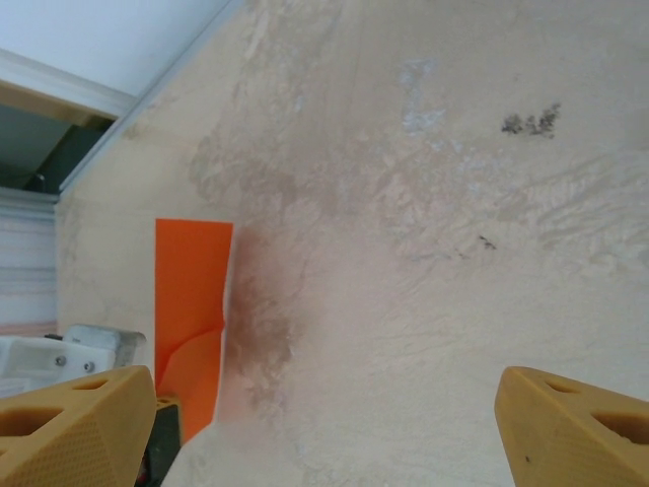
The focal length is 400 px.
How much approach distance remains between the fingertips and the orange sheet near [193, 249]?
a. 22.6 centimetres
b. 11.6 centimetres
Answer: a
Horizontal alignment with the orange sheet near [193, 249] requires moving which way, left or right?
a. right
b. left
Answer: b
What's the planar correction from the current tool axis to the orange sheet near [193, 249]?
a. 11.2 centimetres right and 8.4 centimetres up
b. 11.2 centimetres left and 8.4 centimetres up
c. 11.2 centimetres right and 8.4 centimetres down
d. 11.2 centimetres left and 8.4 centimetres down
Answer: d
